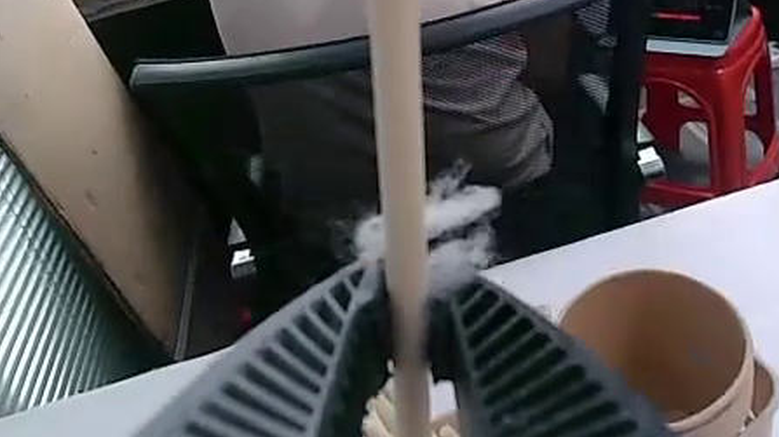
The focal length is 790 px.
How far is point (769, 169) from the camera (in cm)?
169.8
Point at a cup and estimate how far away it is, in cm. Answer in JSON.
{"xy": [664, 347], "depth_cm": 36.2}
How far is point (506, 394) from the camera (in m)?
0.10
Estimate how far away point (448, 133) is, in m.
0.85
